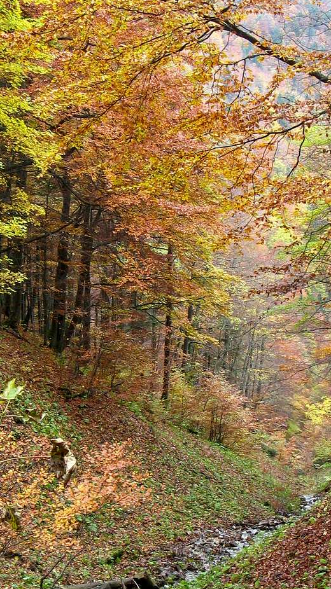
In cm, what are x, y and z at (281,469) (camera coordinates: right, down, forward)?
(599, 908, 3089)

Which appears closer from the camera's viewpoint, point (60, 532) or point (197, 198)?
point (60, 532)

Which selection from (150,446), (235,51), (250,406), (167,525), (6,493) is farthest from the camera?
(250,406)

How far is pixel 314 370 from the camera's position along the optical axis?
2772 centimetres

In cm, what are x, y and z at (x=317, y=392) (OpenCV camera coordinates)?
(844, 545, 3340)

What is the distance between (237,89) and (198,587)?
902cm

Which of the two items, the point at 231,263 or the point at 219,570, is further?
the point at 231,263

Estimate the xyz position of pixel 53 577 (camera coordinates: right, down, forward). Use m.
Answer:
(-1.96, 4.98, 10.36)

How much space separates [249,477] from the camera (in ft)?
80.8

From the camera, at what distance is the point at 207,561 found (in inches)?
534

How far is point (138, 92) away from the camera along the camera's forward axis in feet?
22.0

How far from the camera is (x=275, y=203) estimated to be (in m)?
7.14

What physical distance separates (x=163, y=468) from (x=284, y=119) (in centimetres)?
1393

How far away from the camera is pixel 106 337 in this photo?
17.3 m

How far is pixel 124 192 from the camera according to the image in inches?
580

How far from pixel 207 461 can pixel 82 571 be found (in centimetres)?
1178

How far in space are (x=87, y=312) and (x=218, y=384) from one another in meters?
9.32

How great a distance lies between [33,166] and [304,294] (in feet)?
42.3

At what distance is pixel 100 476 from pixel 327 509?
537 cm

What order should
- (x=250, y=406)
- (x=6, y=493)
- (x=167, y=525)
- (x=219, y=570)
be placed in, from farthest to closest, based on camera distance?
(x=250, y=406), (x=167, y=525), (x=219, y=570), (x=6, y=493)

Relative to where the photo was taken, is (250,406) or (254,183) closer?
(254,183)

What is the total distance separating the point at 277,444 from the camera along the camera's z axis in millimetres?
33030

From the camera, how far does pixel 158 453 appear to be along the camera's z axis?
63.0ft
